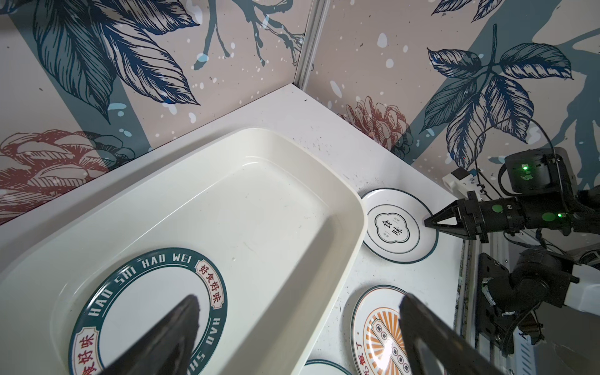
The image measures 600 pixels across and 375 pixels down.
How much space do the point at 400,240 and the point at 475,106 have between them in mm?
392

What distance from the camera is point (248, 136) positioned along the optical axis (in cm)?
46.2

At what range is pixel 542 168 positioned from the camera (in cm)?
33.5

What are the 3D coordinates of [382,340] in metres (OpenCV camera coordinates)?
(0.148, 0.258, 0.369)

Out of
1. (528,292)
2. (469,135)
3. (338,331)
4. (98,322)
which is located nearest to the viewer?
(98,322)

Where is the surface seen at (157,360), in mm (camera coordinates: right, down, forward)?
(-45, 53, 67)

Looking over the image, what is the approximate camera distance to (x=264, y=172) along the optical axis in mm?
505

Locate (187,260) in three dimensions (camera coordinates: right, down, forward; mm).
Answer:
(-179, 117, 343)

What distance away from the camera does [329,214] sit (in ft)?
1.58

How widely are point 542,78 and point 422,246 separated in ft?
1.42

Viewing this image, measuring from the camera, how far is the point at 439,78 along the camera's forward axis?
57.0cm

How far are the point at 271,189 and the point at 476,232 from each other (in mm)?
416

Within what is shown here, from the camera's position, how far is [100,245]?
1.008ft

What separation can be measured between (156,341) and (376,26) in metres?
0.75

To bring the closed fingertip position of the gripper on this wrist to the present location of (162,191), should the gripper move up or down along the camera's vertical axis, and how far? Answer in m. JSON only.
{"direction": "up", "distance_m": 0.038}

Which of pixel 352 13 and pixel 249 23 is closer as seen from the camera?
pixel 249 23

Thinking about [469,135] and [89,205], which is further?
[469,135]

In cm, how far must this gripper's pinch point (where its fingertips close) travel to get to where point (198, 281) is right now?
30.0

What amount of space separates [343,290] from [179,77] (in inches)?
20.77

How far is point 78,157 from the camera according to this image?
1.227 feet

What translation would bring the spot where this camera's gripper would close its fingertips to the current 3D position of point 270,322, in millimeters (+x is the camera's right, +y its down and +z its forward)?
(-44, 159, 245)

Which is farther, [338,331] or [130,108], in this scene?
[130,108]

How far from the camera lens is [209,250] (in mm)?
376

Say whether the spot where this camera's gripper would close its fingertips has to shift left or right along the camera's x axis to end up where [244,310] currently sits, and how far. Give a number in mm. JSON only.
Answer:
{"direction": "left", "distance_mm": 86}

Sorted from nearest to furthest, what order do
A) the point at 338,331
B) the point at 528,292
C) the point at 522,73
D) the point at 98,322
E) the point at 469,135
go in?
the point at 98,322 → the point at 338,331 → the point at 528,292 → the point at 522,73 → the point at 469,135

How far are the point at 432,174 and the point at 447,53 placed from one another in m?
0.35

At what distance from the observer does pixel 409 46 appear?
0.57 meters
